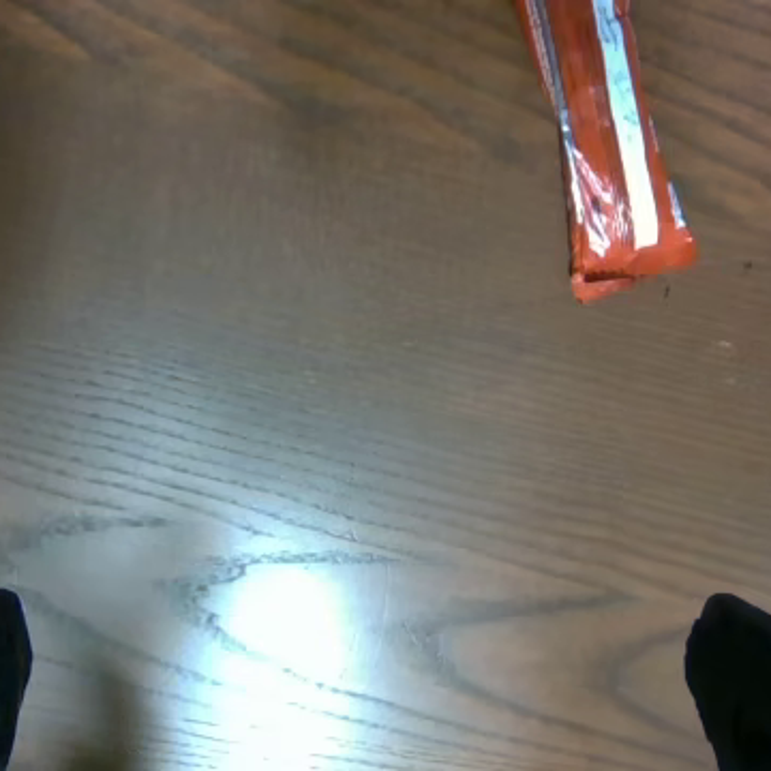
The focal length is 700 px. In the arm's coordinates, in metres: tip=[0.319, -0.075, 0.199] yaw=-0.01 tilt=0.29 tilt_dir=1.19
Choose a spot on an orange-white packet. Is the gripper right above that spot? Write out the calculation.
Orange-white packet: at (632, 243)
Where the gripper would land: (298, 374)
Offset right in the picture: about 0.132 m
Offset up in the picture: about 0.057 m
Picture right, in the arm's axes = (cos(yaw), sin(yaw)) = (cos(-0.01), sin(-0.01)) = (1.000, -0.010)
Picture up, in the arm's axes = (-sin(yaw), cos(yaw)) = (0.010, 1.000)
Move = offset right * picture right + offset up * picture up = 0.132 * (1.000, -0.010) + 0.057 * (0.010, 1.000) = (0.133, 0.056) m
New position = tip + move = (0.319, -0.075) + (0.133, 0.056) = (0.452, -0.019) m
Length of the move = sqrt(0.133^2 + 0.056^2) = 0.144 m
Lined up (within 0.02 m)? 0.144 >= 0.02, so no
